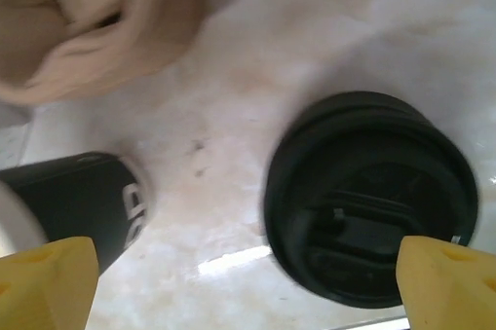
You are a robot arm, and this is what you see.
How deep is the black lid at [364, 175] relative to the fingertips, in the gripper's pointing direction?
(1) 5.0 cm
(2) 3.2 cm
1
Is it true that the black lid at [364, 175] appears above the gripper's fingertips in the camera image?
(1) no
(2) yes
2
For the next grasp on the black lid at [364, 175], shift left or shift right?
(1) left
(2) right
2
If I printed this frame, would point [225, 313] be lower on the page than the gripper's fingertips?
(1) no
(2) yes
2
